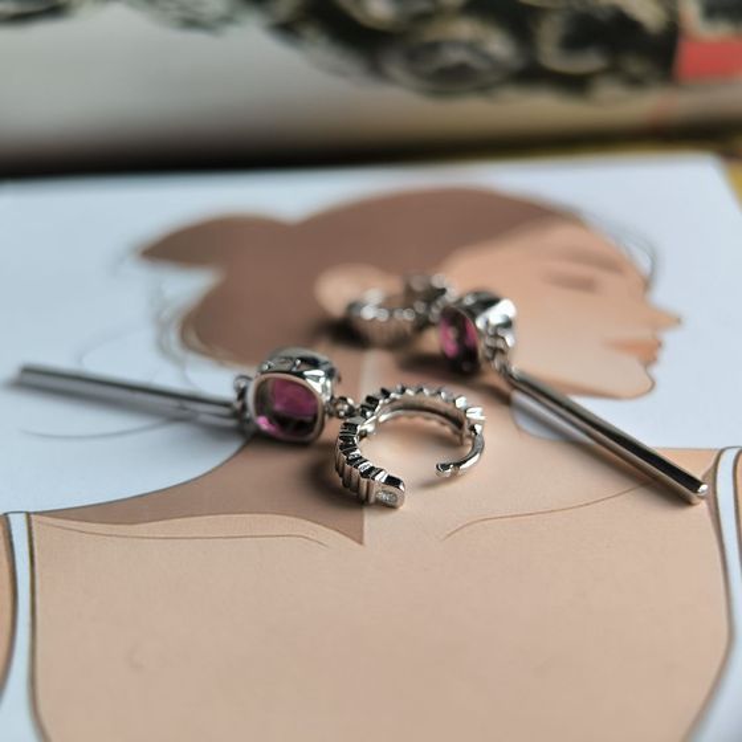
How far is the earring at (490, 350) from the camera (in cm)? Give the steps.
Opposite edges: (348, 306), (707, 484)
Real size ≈ 4.7 cm
Size in pixels = √((707 - 348)² + (484 - 306)²) = 401 px
Focal length ≈ 690 px
Depth = focal length · real size / size in pixels = 690 · 4.7 / 401 = 8.1 cm
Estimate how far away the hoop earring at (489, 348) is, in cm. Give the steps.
Opposite edges: (346, 307), (707, 489)
Real size ≈ 4.8 cm
Size in pixels = √((707 - 346)² + (489 - 307)²) = 404 px
Depth = focal length · real size / size in pixels = 690 · 4.8 / 404 = 8.2 cm
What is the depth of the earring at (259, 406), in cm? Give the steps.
Opposite edges: (17, 374), (403, 484)
Real size ≈ 4.1 cm
Size in pixels = √((403 - 17)² + (484 - 374)²) = 401 px
Depth = focal length · real size / size in pixels = 690 · 4.1 / 401 = 7.1 cm
